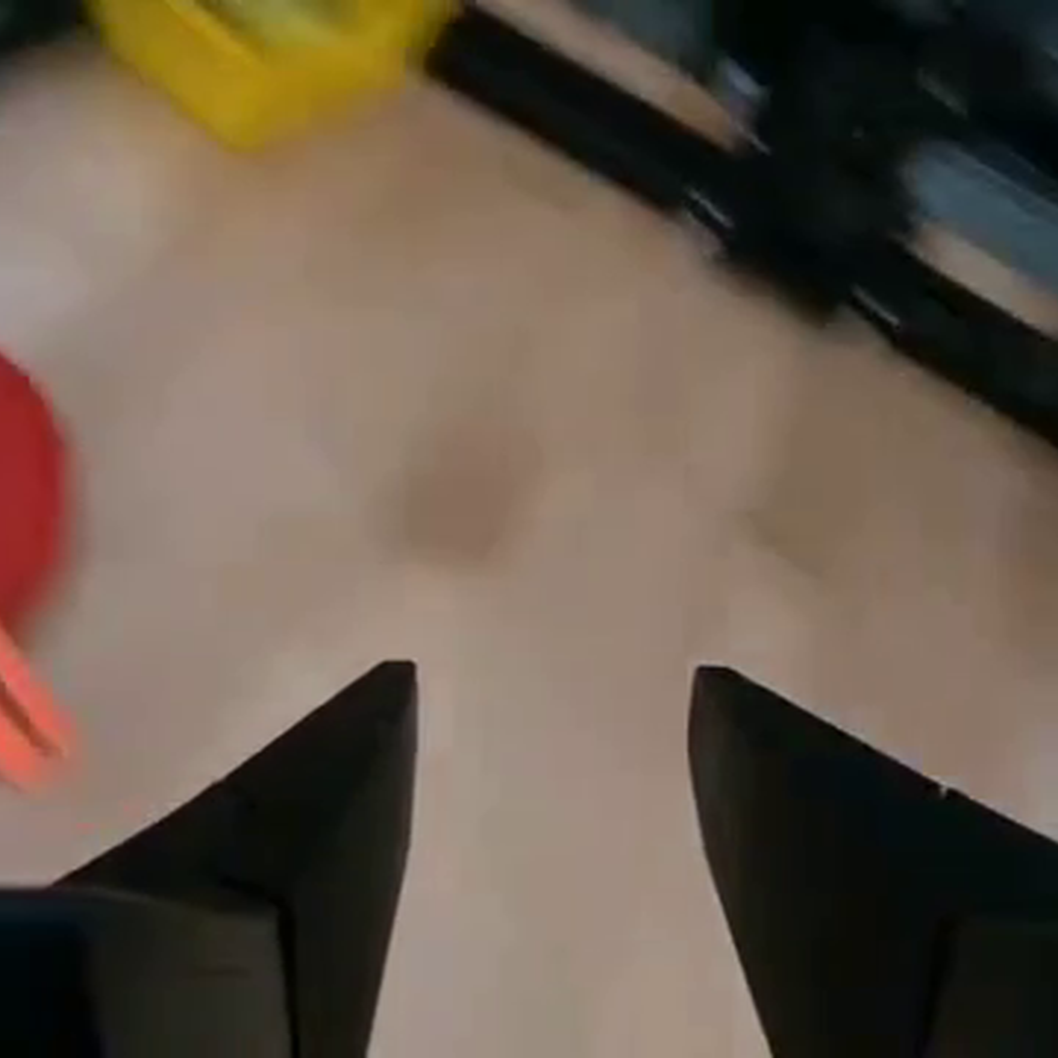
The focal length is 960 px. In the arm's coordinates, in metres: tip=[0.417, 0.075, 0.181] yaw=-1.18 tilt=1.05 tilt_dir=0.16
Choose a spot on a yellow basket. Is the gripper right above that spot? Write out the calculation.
Yellow basket: at (260, 86)
Going straight down, the gripper lands at: (238, 1019)
Gap right in the picture ≈ -0.052 m, after correcting for the viewing angle (in raw pixels, the point is right of the landing spot)
Gap up in the picture ≈ 0.367 m
Picture right, in the arm's axes = (cos(yaw), sin(yaw)) = (cos(-1.18), sin(-1.18)) = (0.381, -0.925)
Picture up, in the arm's axes = (-sin(yaw), cos(yaw)) = (0.925, 0.381)
Move = gap right × picture right + gap up × picture up = -0.052 × (0.381, -0.925) + 0.367 × (0.925, 0.381) = (0.320, 0.188) m
New position = tip + move = (0.417, 0.075) + (0.320, 0.188) = (0.737, 0.263) m
Distance to move = √(0.320² + 0.188²) = 0.371 m
Lined up (within 0.02 m)? 0.371 ≥ 0.02, so no
